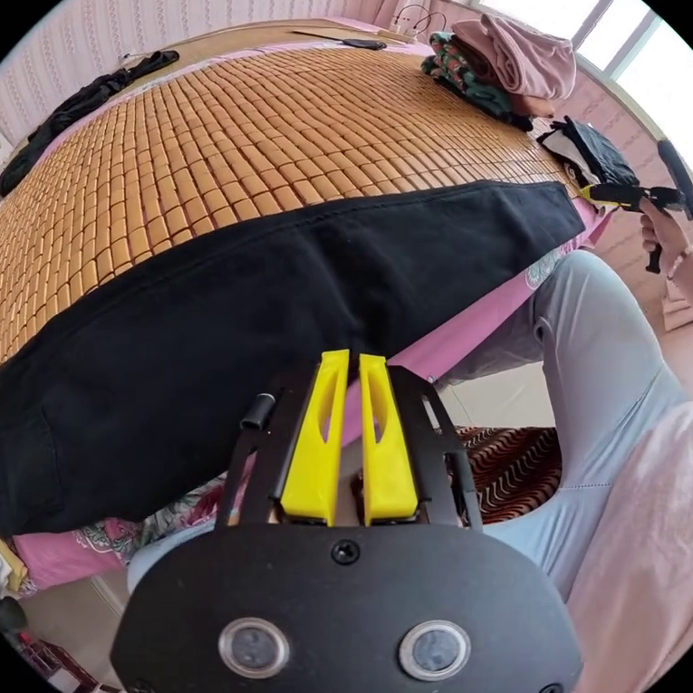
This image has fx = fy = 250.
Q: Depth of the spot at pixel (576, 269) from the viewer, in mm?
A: roughly 319 millimeters
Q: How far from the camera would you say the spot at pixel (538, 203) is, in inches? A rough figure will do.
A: roughly 13 inches
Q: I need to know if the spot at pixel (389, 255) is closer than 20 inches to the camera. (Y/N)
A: Y
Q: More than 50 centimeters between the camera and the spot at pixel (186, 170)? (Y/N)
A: N
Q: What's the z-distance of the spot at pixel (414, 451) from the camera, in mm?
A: roughly 74 millimeters
